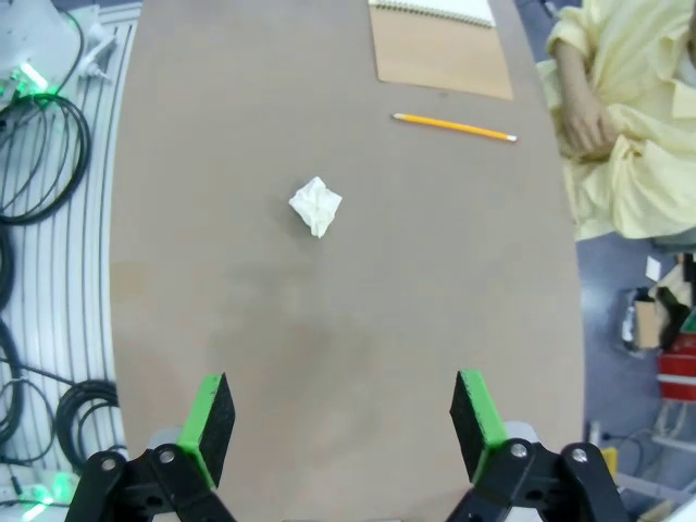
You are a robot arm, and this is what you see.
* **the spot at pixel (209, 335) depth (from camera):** 15.3 in
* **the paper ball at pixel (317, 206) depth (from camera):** 16.0 in
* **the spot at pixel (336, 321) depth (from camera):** 16.4 in
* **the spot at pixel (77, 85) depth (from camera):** 19.5 in
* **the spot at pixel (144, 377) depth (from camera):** 14.5 in
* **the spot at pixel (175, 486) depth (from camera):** 3.0 in
